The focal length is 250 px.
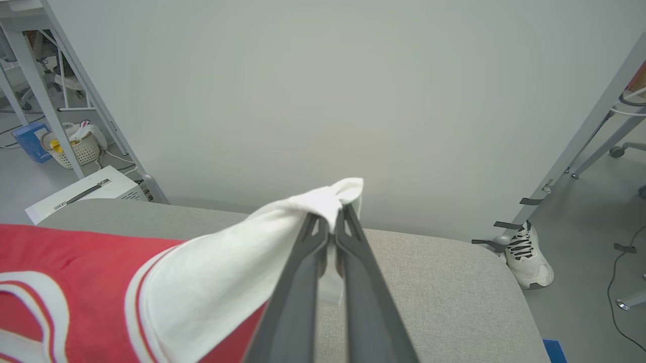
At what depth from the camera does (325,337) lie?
348 mm

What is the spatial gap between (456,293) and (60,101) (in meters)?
2.694

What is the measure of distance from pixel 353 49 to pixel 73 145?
1460mm

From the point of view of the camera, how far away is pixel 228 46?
473 millimetres

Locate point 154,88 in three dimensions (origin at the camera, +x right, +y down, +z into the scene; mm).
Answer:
(-403, -224, 588)

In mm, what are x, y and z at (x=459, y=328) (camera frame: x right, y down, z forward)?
(211, 226, 373)

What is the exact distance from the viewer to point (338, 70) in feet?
1.468

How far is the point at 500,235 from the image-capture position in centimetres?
59.4

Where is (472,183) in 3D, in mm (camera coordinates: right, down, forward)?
(319, 4, 520)

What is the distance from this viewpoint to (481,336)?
1.201 ft

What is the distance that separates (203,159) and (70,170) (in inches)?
42.46

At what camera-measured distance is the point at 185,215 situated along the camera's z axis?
21.70 inches

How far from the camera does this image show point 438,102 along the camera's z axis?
43.6 centimetres

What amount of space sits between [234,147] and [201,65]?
0.205m

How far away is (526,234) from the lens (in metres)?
0.790

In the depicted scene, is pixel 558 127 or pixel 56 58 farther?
pixel 56 58

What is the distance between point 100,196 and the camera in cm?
85.2

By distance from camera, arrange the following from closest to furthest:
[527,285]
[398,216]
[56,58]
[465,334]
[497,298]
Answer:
[465,334] < [497,298] < [398,216] < [527,285] < [56,58]

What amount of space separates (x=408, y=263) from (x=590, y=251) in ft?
3.505

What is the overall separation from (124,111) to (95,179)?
1.499 ft

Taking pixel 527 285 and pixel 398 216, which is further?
pixel 527 285

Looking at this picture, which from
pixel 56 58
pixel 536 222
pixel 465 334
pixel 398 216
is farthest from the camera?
pixel 56 58

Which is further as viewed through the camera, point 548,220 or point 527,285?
point 548,220
